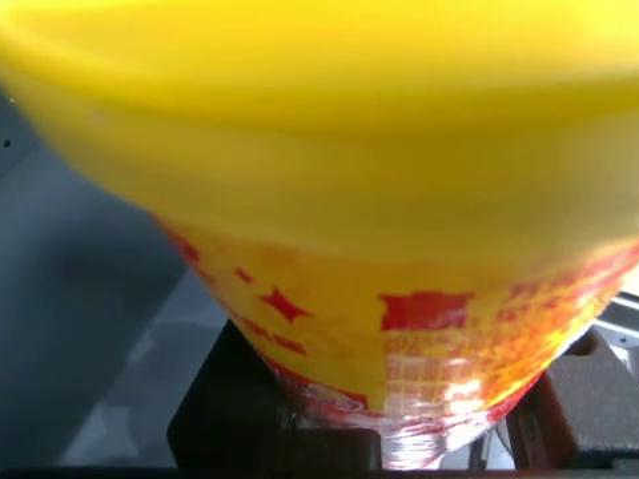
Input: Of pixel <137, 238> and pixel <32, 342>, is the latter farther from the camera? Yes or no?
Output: No.
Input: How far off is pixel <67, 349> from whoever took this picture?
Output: 10.8in.
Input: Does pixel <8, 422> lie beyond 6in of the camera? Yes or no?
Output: Yes.
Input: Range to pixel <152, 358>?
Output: 10.8in.
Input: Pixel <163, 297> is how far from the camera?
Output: 11.7in.
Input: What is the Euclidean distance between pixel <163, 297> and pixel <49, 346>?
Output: 2.7in.
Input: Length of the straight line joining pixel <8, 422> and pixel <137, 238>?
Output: 5.1in.
